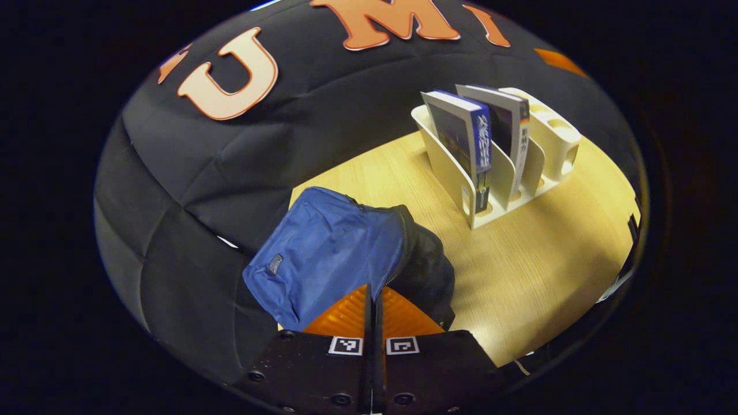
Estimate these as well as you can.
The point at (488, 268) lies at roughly 26 cm from the camera.
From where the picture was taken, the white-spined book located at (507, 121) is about 19 cm away.
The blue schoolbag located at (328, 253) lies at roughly 30 cm from the camera.
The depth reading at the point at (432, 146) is 34 cm.
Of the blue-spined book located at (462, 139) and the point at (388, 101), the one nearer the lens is the blue-spined book located at (462, 139).
